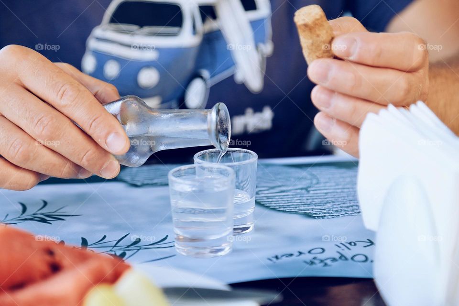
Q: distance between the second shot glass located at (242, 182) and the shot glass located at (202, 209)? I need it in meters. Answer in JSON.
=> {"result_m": 0.055}
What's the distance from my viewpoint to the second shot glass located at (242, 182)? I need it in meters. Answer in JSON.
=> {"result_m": 0.509}
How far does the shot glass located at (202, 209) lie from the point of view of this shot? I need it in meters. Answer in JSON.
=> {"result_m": 0.464}
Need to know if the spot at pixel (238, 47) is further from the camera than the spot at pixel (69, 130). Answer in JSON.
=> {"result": true}
